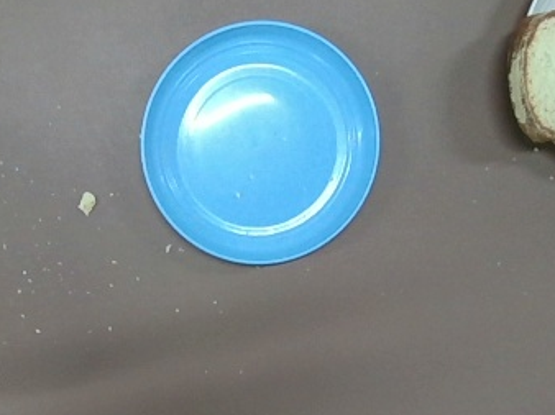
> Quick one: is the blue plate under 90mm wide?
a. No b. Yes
a. No
